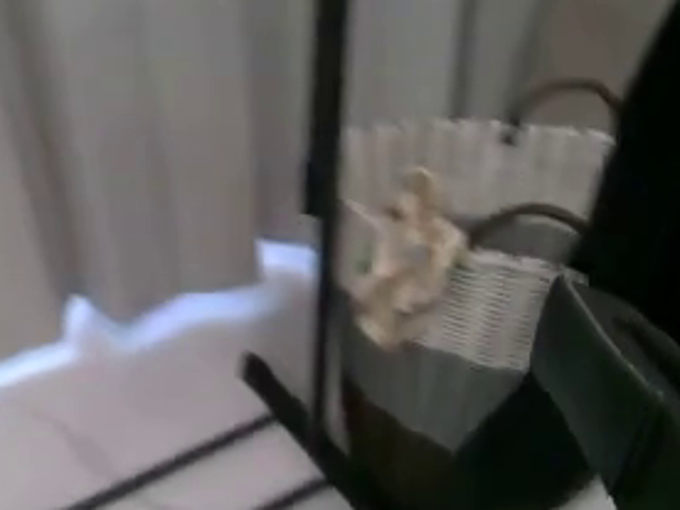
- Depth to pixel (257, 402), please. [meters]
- 1.289 meters
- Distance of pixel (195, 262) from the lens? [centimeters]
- 142.2 centimeters
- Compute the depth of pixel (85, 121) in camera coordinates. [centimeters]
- 115.6 centimeters
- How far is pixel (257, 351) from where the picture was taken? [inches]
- 54.3 inches
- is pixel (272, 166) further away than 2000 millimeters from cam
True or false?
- false
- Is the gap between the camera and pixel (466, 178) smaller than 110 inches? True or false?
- true
